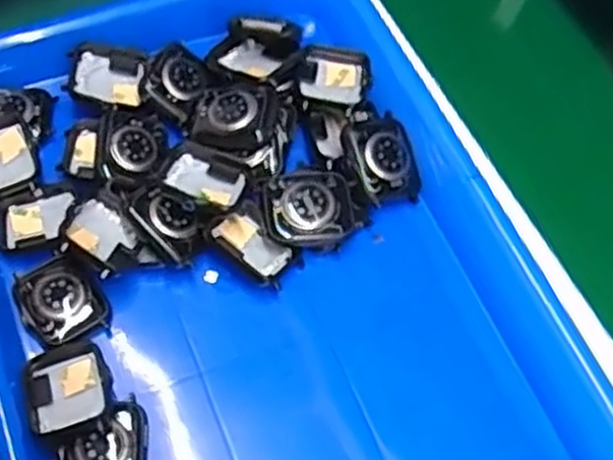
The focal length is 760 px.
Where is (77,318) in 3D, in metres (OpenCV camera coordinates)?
(-0.106, 0.040, 0.340)

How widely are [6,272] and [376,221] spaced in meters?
0.18

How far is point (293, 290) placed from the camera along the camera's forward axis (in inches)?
14.77

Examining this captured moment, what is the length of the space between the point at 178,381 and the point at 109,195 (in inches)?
3.83

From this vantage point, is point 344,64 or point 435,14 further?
point 435,14

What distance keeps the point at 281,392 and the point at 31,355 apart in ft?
0.38

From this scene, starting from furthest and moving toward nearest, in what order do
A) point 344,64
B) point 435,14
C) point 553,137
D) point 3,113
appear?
point 553,137, point 435,14, point 344,64, point 3,113

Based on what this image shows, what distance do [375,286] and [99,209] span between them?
5.51 inches

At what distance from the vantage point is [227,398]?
13.37 inches

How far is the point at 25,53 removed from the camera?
40.4 centimetres

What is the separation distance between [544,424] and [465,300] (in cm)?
6.8

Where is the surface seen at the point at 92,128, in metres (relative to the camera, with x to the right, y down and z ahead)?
(-0.112, -0.053, 0.390)

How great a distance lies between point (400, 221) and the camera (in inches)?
15.68

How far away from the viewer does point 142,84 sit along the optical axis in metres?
0.40

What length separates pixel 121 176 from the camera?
1.216ft

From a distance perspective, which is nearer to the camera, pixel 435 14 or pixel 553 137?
pixel 435 14

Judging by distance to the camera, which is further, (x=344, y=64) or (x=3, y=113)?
(x=344, y=64)

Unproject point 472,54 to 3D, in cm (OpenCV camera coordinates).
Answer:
(16.2, -17.8, 86.5)

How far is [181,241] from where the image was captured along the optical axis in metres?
0.36

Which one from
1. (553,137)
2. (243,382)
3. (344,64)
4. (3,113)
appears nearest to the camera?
(243,382)

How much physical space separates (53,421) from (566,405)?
8.97 inches

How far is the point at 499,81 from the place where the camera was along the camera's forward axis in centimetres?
88.1

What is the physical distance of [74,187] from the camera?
37.3cm
